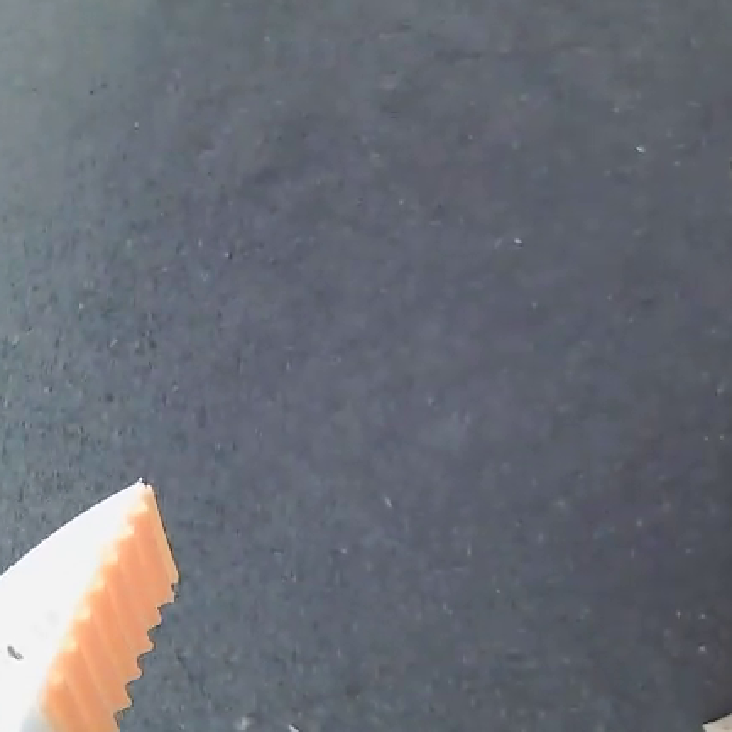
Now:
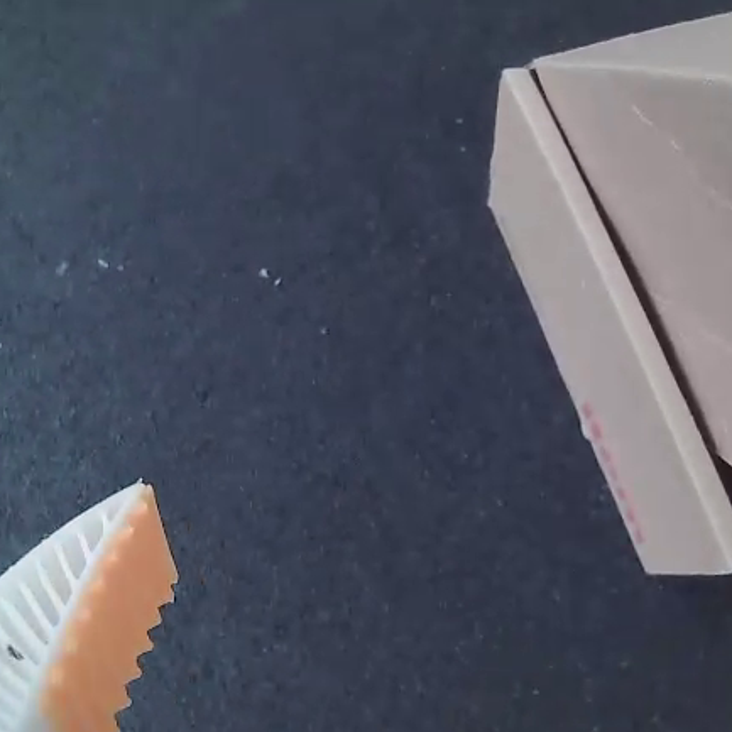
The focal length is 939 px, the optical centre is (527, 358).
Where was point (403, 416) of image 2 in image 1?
out of view
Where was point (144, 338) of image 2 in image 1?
out of view
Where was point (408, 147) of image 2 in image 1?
[645, 643]
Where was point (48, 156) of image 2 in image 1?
[215, 582]
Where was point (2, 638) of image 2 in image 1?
on the gripper
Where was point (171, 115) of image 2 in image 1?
[372, 567]
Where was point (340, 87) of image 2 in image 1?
[573, 561]
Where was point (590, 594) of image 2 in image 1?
out of view
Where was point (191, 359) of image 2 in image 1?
out of view
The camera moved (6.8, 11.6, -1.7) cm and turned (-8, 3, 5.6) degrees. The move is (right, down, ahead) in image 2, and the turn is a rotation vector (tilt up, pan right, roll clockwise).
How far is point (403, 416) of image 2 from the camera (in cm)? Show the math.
Match in image 1: out of view, so can't triangulate
Estimated depth: about 28.5 cm
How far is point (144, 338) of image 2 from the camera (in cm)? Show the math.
Match in image 1: out of view, so can't triangulate
Estimated depth: about 28.1 cm
